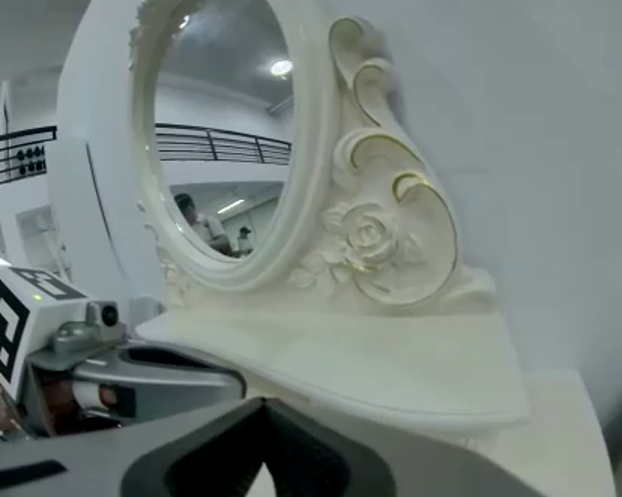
What's the spatial distance between the spot at pixel (x=439, y=153) and the curved shelf seen at (x=371, y=350) (meters)?
About 0.21 m, straight-line.
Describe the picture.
A gripper is in front of a white vanity with an ornate carved frame, a mirror and gold trim, in a room with white walls.
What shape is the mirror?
Oval
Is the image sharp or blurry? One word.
Blurry
At what distance from the camera does the curved shelf seen at (x=371, y=350) appear (meters)?
About 0.20 m.
In this picture, how far from the camera is the spot at pixel (x=259, y=180) (meters)?
Around 4.21 m.
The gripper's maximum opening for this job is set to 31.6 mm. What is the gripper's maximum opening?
The gripper's maximum opening is 31.6 mm.
